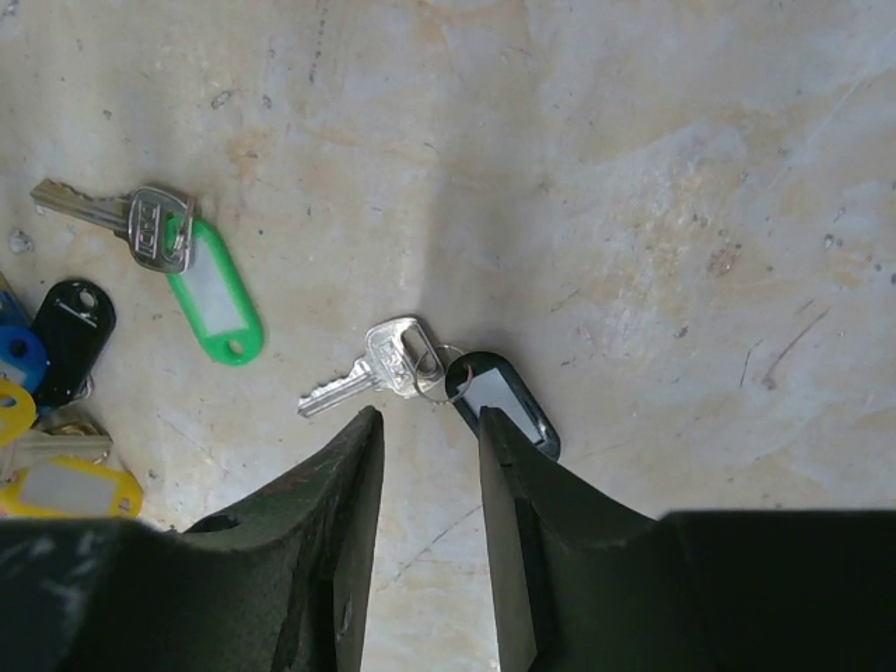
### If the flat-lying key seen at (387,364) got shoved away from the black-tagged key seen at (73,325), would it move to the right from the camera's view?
yes

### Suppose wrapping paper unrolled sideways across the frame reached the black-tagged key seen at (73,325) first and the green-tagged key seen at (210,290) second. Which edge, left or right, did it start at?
left

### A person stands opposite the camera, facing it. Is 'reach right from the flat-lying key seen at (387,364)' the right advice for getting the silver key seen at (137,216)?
yes

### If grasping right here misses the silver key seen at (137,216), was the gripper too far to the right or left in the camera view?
right

